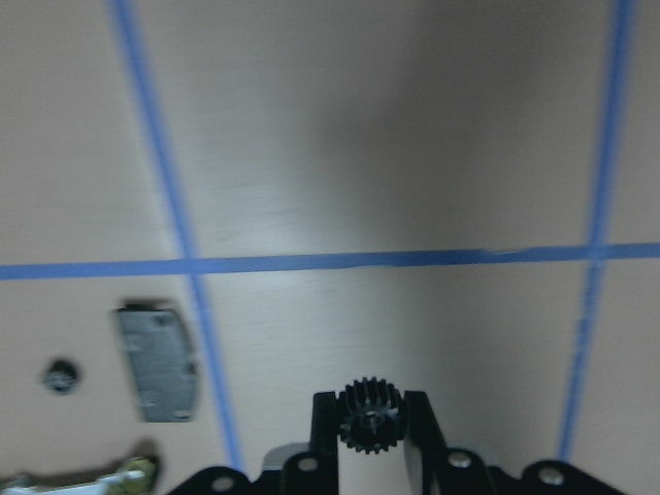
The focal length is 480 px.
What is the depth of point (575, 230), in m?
0.28
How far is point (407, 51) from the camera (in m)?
0.24
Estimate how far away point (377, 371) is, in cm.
31.6
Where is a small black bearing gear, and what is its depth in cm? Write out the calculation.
Pixel: (372, 407)
Edge pixels: (370, 379), (373, 450)
Size in pixels = √((373 − 370)² + (450 − 379)²) = 71 px
Physical size ≈ 2.1 cm
Distance from the camera = focal length × physical size ÷ size in pixels = 480 × 2.1 ÷ 71 = 14.2 cm
